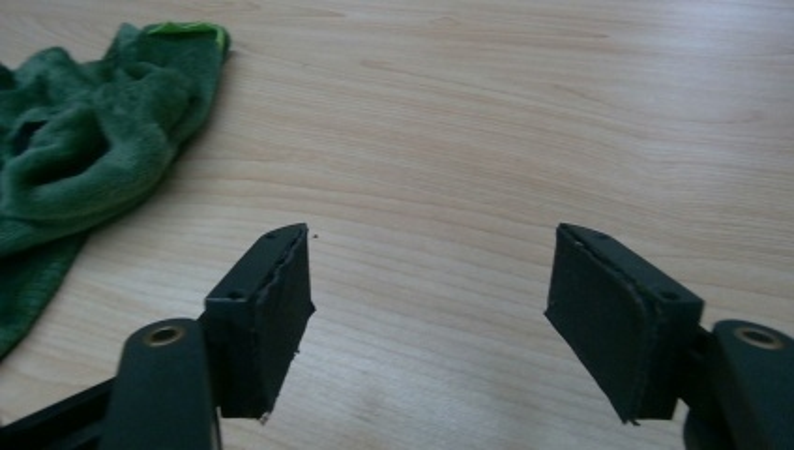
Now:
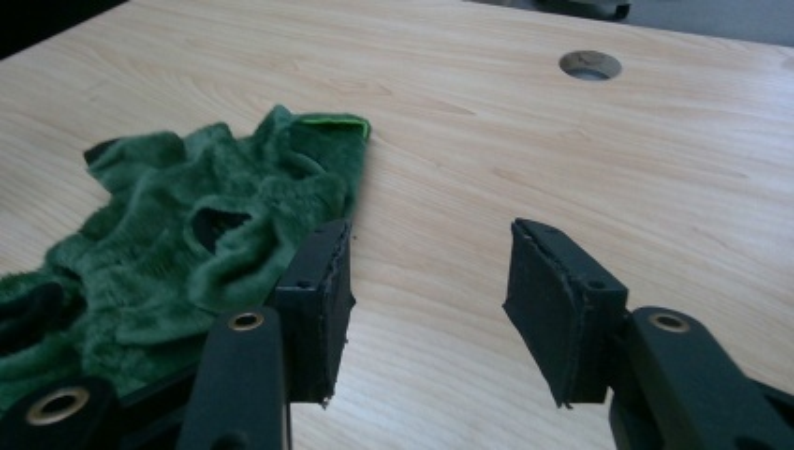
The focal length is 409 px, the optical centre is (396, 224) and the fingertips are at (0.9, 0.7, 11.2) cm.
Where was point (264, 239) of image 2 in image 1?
[84, 134]
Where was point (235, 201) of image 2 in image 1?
[57, 110]
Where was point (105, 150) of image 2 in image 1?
out of view
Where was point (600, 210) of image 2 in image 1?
[468, 83]
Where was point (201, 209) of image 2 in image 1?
[22, 125]
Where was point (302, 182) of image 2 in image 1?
[136, 83]
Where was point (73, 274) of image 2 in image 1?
out of view
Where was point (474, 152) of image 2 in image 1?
[343, 49]
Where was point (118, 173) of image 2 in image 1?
out of view
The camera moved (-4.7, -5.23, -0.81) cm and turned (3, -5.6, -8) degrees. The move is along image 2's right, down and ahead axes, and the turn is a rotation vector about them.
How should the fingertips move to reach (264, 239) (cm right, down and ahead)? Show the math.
In image 1: (84, 134)
Lens distortion: small
With the camera's turn undone = (84, 134) rotated by (-3, 5.6, 8) degrees = (159, 125)
Disparity in y = 125 - 239 = -114 px
Pixels from centre = 125 - 224 = -99 px
Depth = (focal length · move down - pixels from centre · move ahead) / disparity = (409 · (-5.23) - (-99) · (-0.81)) / (-114) = (-2139.07 - 80.19) / (-114) = -2219.26 / (-114) = 19.5 cm
Right of the camera = (x - centre x) · depth / focal length = (264 - 396) · 19.5 / 409 = -6.3 cm
Down from the camera = (y - centre y) · depth / focal length = (239 - 224) · 19.5 / 409 = 0.7 cm
From the fingertips = (right, down, depth) - fingertips = (-6.3, 0.7, 19.5) - (0.9, 0.7, 11.2) = (-7.2, 0.0, 8.3) cm
Between the fingers? no
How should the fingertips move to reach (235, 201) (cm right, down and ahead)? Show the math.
In image 1: (57, 110)
Lens distortion: small
With the camera's turn undone = (57, 110) rotated by (-3, 5.6, 8) degrees = (139, 100)
Disparity in y = 100 - 201 = -101 px
Pixels from centre = 100 - 224 = -124 px
Depth = (focal length · move down - pixels from centre · move ahead) / disparity = (409 · (-5.23) - (-124) · (-0.81)) / (-101) = (-2139.07 - 100.44) / (-101) = -2239.51 / (-101) = 22.2 cm
Right of the camera = (x - centre x) · depth / focal length = (235 - 396) · 22.2 / 409 = -8.7 cm
Down from the camera = (y - centre y) · depth / focal length = (201 - 224) · 22.2 / 409 = -1.2 cm
From the fingertips = (right, down, depth) - fingertips = (-8.7, -1.2, 22.2) - (0.9, 0.7, 11.2) = (-9.6, -1.9, 11.0) cm
Between the fingers? no
